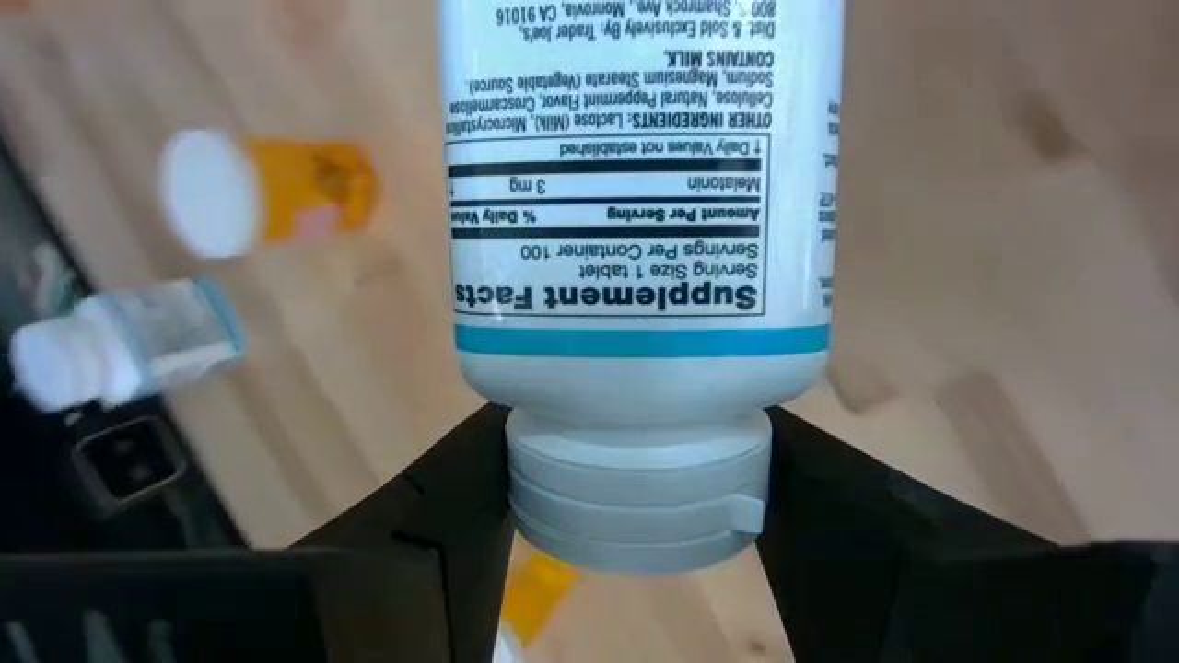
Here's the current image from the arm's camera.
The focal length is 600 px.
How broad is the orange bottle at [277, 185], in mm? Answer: 38 mm
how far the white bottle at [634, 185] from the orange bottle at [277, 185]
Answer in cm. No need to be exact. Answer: 19 cm
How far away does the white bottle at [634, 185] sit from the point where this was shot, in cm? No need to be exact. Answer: 7 cm
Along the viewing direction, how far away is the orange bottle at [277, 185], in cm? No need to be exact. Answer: 21 cm
